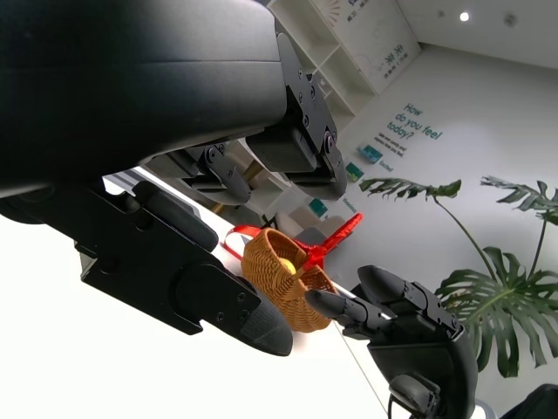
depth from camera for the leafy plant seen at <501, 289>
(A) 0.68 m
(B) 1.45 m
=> (B)
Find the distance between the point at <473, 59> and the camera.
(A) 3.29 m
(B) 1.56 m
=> (A)
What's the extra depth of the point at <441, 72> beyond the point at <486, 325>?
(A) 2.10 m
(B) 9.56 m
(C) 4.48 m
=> (A)
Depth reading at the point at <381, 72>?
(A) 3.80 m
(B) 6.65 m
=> (A)
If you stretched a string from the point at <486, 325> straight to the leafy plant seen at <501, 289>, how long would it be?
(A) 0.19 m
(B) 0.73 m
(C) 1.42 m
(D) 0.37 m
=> (A)
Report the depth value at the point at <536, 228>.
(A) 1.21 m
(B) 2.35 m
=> (B)
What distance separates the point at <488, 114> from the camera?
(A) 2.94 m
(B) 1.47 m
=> (A)
